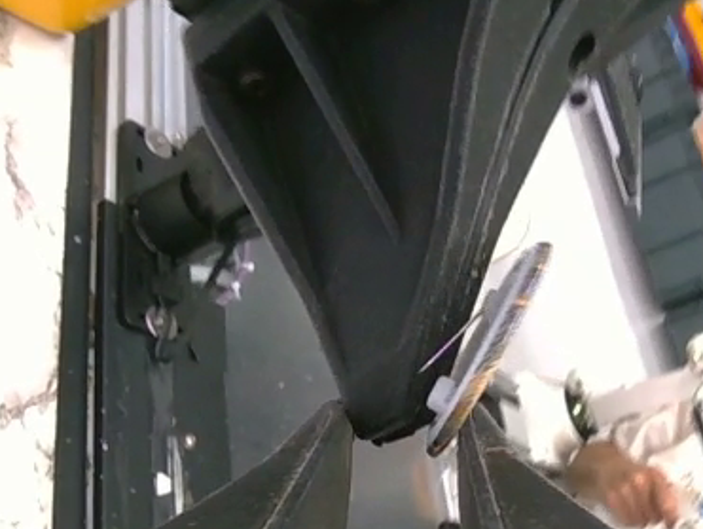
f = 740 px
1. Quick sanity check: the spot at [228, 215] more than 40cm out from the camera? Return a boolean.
true
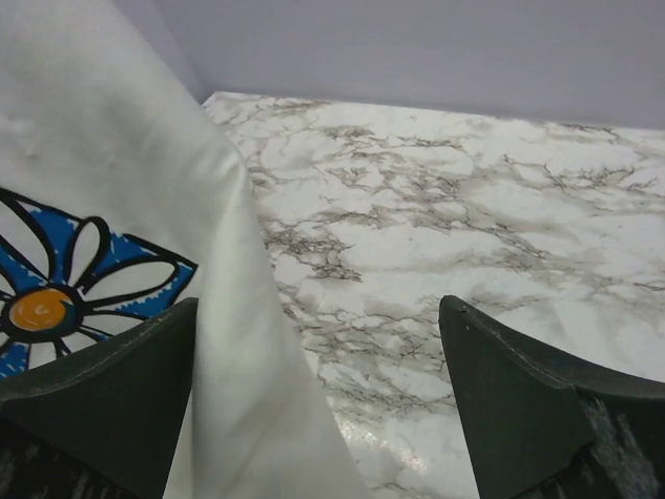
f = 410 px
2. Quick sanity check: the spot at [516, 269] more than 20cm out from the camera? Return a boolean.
true
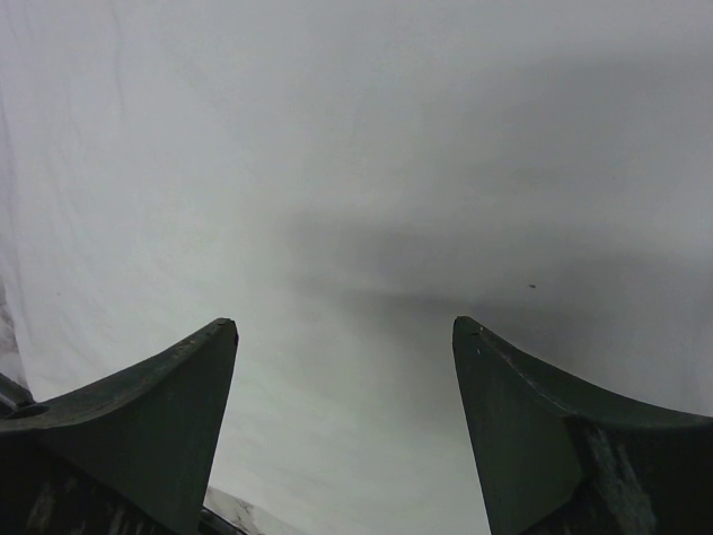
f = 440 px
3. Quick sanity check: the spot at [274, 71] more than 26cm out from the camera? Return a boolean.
false
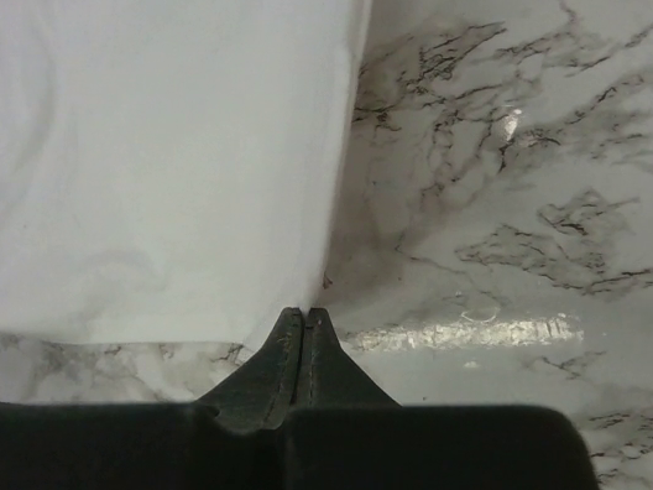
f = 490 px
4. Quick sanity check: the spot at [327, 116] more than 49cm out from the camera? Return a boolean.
false
